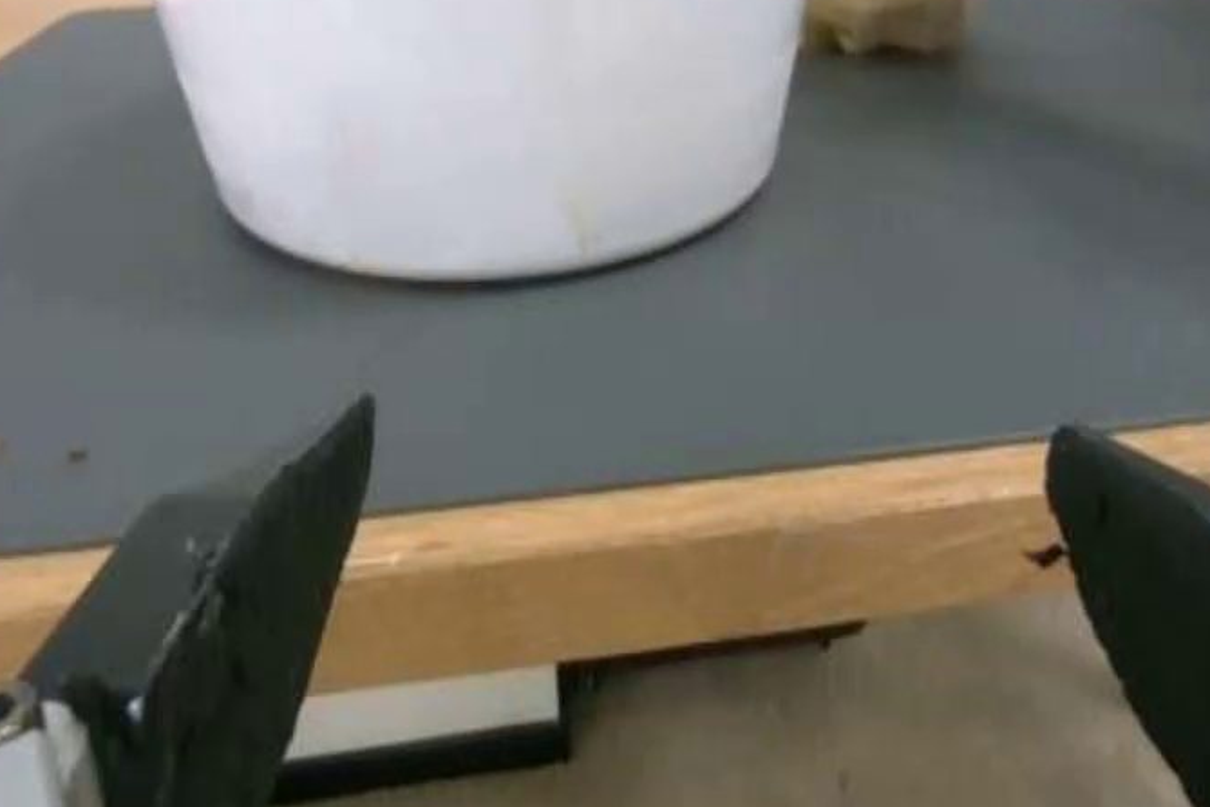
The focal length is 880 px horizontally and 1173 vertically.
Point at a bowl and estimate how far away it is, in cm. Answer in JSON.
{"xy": [478, 18], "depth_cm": 21.6}
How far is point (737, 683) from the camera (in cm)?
124.5
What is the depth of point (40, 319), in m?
0.24
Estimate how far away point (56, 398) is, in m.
0.21
